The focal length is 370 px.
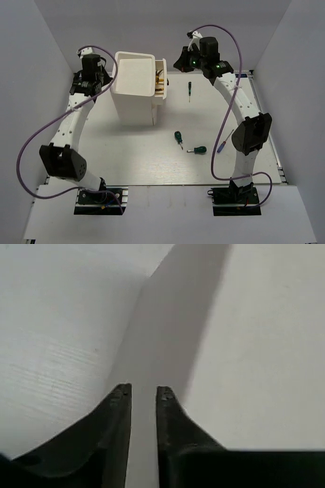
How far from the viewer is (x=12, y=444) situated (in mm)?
396

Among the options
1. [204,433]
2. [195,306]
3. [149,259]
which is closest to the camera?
[204,433]

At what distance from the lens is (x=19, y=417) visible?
40.2 centimetres

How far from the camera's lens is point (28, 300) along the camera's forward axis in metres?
0.42

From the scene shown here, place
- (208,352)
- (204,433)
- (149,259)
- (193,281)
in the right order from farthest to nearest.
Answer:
1. (149,259)
2. (193,281)
3. (208,352)
4. (204,433)

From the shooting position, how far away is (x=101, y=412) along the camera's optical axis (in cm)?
11.3

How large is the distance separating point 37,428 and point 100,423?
13.00 inches

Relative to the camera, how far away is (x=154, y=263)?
0.48 meters

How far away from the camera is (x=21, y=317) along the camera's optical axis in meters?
0.42

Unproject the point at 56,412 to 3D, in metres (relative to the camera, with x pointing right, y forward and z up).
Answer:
(-0.119, 0.414, -0.051)

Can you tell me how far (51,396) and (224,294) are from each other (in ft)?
0.96

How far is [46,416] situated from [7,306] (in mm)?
133

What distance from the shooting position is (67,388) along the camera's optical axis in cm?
42.1

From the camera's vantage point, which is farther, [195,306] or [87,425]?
[195,306]

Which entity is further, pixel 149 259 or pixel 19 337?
pixel 149 259

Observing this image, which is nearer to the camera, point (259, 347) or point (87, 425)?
point (87, 425)

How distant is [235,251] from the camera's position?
184 mm

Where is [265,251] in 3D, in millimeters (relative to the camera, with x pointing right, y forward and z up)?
(66, 235, 74)

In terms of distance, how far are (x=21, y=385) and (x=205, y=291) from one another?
285 millimetres

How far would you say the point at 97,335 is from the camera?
0.44 m

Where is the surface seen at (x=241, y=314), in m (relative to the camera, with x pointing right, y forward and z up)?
(0.048, 0.223, 0.031)

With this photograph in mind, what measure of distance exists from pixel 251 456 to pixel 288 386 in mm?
202
